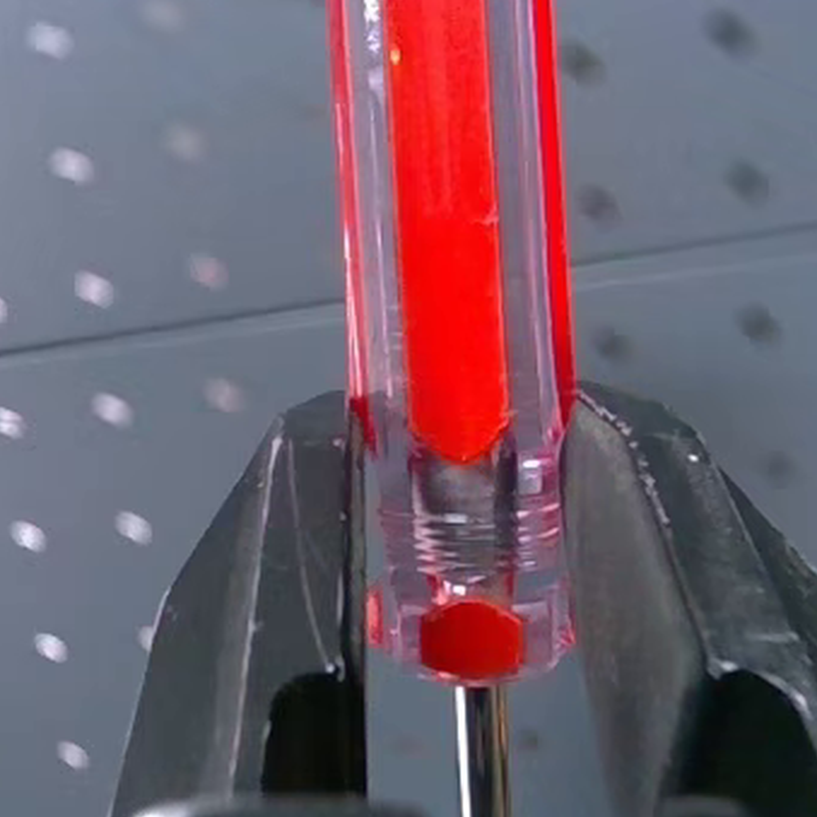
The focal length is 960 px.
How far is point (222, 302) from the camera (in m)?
0.17
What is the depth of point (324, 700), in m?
0.06
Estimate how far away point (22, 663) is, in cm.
18.5
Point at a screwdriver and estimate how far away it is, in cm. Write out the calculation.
Location: (461, 377)
Opposite edges: (348, 348), (569, 335)
Size in the image = √((569 - 348)² + (348 - 335)²) = 221 px
Real size ≈ 2.3 cm
Depth = focal length × real size / size in the image = 960 × 2.3 / 221 = 10.0 cm
